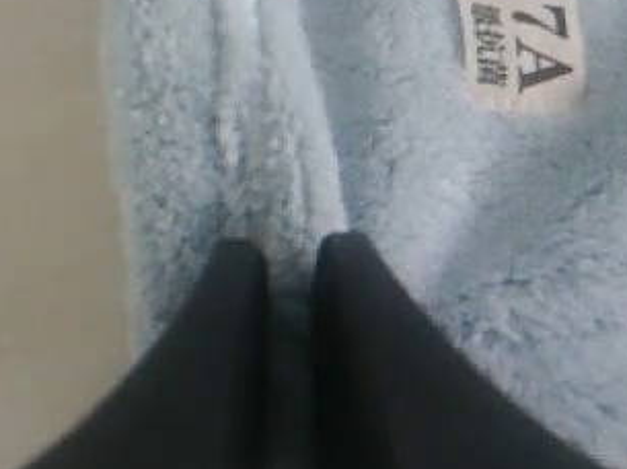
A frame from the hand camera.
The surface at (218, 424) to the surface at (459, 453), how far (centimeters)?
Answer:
1.8
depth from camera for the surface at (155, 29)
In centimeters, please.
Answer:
14.3
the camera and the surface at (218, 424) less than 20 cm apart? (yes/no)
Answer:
Yes.
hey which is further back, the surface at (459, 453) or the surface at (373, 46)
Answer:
surface at (373, 46)
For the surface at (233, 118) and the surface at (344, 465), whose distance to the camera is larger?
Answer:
surface at (233, 118)
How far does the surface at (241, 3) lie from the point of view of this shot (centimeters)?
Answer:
14.6
